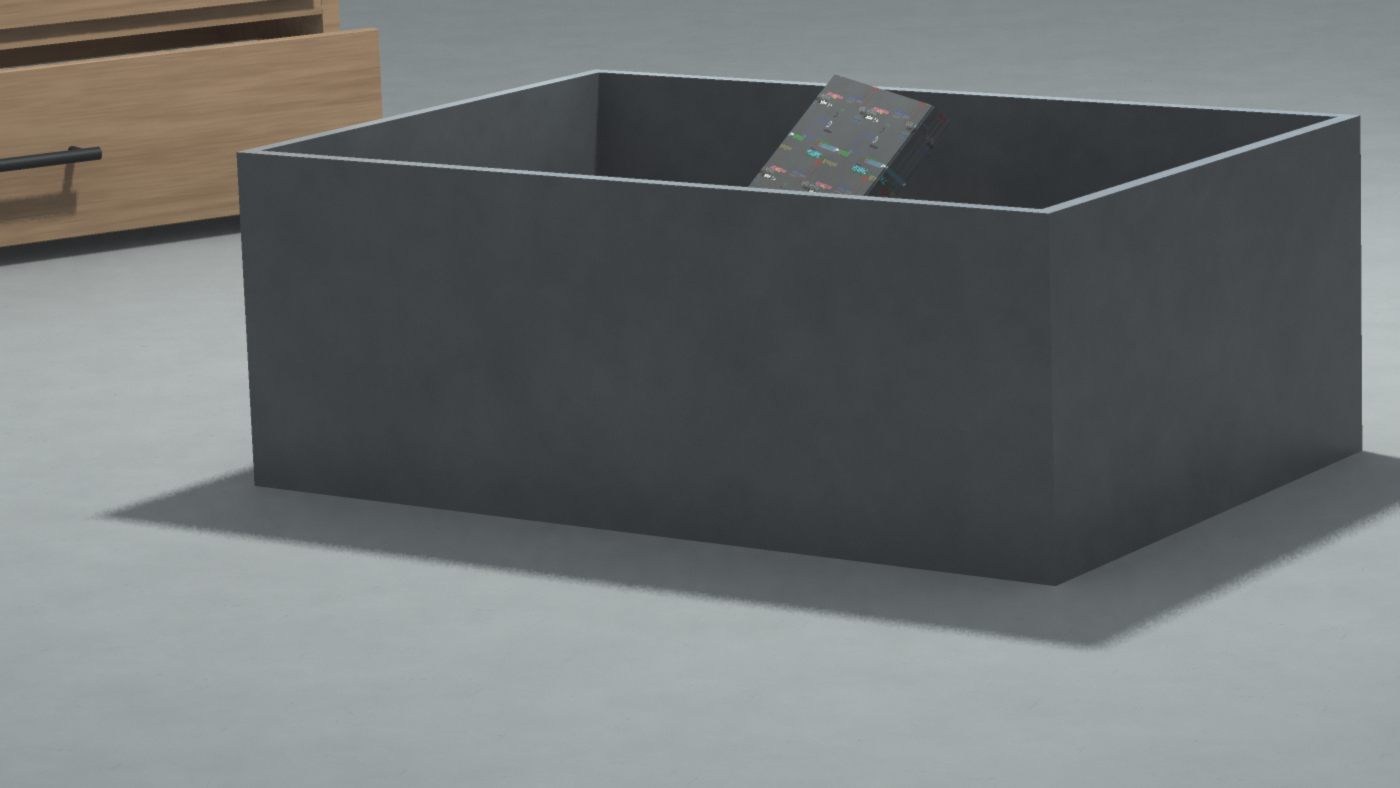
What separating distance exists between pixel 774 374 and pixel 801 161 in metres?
0.268

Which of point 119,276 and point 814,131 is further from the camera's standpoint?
point 119,276

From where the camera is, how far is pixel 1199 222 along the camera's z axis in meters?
2.880

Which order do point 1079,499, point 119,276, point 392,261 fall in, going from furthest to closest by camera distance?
point 119,276, point 392,261, point 1079,499

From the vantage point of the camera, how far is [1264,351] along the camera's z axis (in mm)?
2967

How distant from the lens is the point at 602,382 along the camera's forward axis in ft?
9.608

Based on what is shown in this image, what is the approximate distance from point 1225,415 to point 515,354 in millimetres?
441

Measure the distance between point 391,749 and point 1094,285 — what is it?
55.1 cm

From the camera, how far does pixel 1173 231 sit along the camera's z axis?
285.4cm

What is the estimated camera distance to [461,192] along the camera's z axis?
9.718 feet

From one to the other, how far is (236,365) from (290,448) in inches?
16.93

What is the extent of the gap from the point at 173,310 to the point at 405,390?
29.31 inches

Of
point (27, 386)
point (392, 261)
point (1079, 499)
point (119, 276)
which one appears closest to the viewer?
point (1079, 499)

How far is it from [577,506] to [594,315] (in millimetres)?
124

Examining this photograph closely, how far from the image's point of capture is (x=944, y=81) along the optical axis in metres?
4.818

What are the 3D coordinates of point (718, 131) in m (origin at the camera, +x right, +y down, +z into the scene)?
(0.013, -0.183, 3.319)

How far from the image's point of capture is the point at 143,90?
13.057ft

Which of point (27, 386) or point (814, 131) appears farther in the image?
point (27, 386)

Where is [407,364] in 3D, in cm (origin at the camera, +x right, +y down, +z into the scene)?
(-18.5, -1.9, 301.2)

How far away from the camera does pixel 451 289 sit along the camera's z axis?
117.36 inches

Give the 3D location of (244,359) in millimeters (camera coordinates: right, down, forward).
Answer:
(-337, -25, 3521)

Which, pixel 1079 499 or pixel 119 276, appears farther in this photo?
pixel 119 276

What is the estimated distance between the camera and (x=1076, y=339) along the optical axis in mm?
2767
